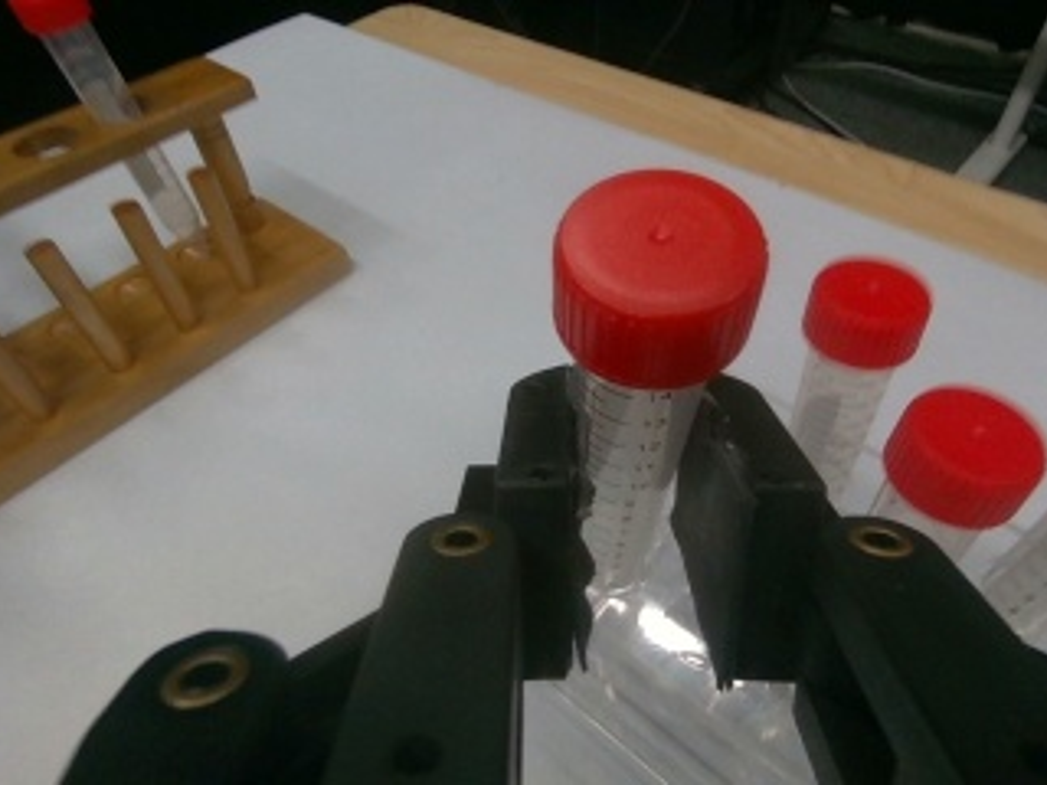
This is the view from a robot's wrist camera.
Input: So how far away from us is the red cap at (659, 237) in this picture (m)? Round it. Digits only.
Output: 0.06
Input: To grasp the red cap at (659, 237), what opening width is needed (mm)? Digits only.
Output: 17
